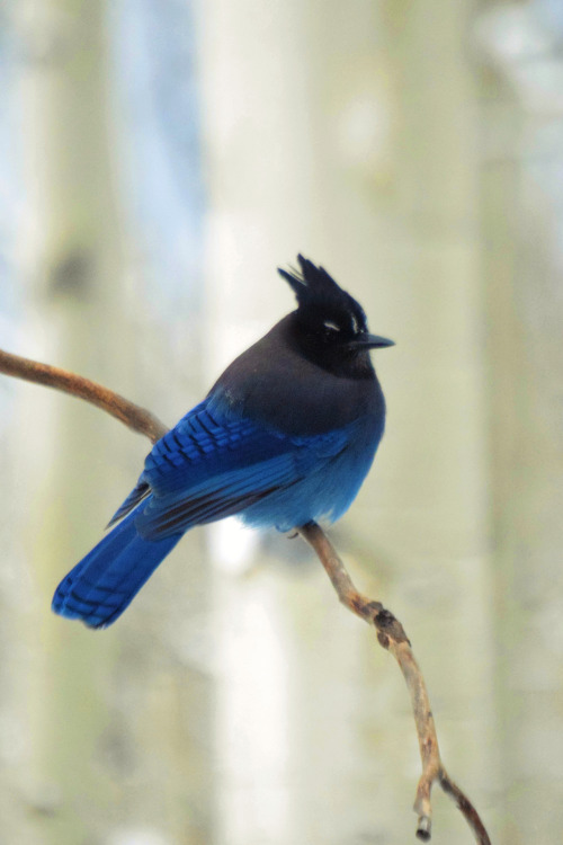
Question: Set the gripper width for the bird: how wide is it?
Answer: 10.8 cm

Question: Estimate how far from the lens the bird is.
Answer: 88.0 cm

